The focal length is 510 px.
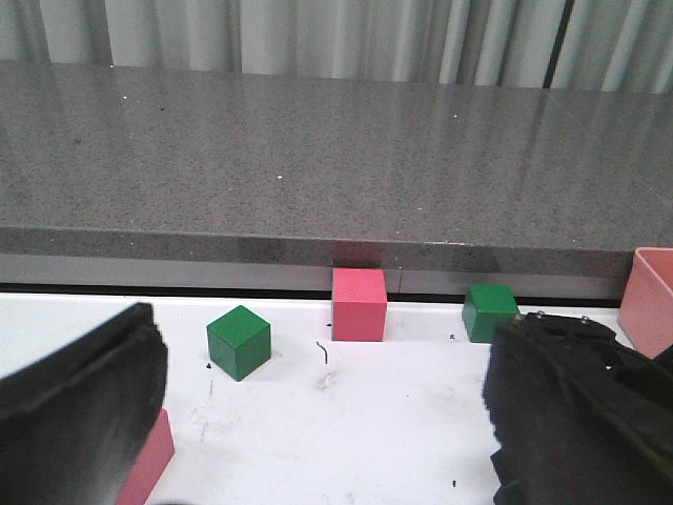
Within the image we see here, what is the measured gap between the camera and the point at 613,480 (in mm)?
73

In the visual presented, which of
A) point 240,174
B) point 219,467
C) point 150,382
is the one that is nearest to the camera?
point 150,382

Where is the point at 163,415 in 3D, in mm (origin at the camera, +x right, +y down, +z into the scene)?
(-144, 154, 432)

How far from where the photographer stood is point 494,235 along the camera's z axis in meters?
0.623

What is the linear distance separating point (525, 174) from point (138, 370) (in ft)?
2.483

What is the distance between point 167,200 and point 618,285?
0.573m

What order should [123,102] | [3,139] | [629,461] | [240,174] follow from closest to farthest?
[629,461] → [240,174] → [3,139] → [123,102]

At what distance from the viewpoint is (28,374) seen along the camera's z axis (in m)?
0.072

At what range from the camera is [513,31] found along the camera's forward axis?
3.681 ft

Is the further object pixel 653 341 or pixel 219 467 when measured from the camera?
pixel 653 341

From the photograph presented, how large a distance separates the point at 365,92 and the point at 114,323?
3.355ft

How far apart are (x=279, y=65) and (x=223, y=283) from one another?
2.115ft

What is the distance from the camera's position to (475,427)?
50.7 cm

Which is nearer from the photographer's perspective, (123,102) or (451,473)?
(451,473)

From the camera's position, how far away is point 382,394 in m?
0.535

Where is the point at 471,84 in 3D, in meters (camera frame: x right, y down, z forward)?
(0.301, -0.324, 1.162)

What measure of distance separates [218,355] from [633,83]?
3.644 ft

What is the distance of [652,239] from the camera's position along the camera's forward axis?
63.3 cm

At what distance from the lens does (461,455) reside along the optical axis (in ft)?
1.581

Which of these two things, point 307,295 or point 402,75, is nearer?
point 307,295

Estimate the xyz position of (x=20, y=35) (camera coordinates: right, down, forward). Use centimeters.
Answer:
(-67.2, -41.1, 110.2)

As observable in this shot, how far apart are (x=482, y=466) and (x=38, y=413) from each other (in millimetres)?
480

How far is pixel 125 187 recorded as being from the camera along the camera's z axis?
67.5 centimetres
